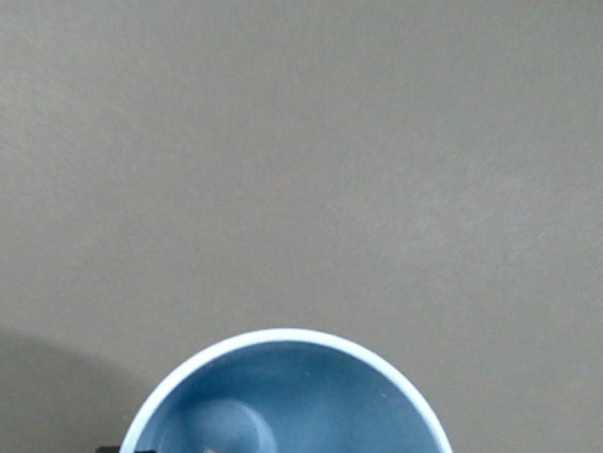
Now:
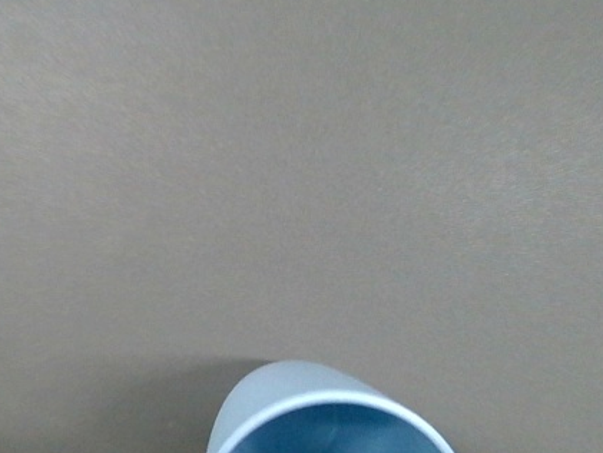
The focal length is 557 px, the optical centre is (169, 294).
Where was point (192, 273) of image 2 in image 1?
[156, 279]
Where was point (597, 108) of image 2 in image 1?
[504, 169]
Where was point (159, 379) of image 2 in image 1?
[118, 374]
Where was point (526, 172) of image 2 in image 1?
[446, 217]
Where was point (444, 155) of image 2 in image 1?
[382, 195]
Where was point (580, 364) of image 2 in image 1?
[477, 383]
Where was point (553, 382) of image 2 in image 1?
[455, 396]
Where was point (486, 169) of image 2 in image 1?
[414, 211]
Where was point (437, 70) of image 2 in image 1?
[381, 122]
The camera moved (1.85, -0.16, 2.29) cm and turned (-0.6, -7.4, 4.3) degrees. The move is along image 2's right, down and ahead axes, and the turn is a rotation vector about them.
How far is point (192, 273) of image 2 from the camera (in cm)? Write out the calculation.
Match in image 1: (156, 279)
Lens distortion: small
Corrected for the turn = (156, 279) rotated by (0.6, 7.4, -4.3) degrees = (227, 271)
Disparity in x = 227 - 192 = 35 px
Pixels from centre = 227 - 169 = 58 px
Depth = (focal length × move right - pixels from centre × move ahead) / disparity = (557 × 1.85 - 58 × 2.29) / 35 = (1030.45 - 132.82) / 35 = 897.63 / 35 = 25.6 cm
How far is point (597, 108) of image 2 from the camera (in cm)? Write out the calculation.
Match in image 1: (504, 169)
Lens distortion: small
Corrected for the turn = (504, 169) rotated by (0.6, 7.4, -4.3) degrees = (600, 121)
Disparity in y = 121 - 108 = 13 px
Pixels from centre = 121 - 294 = -173 px
Depth = (focal length × move down - pixels from centre × move ahead) / disparity = (557 × (-0.16) - (-173) × 2.29) / 13 = (-89.12 - (-396.17)) / 13 = 307.05 / 13 = 23.6 cm
